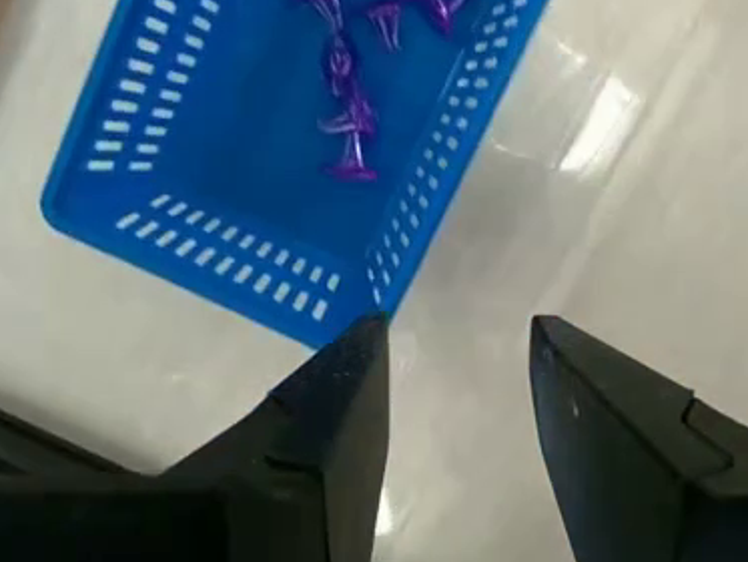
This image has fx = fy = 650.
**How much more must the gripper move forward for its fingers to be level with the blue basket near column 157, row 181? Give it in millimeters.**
Around 136 mm to go.

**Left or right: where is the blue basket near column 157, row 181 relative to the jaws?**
Left!

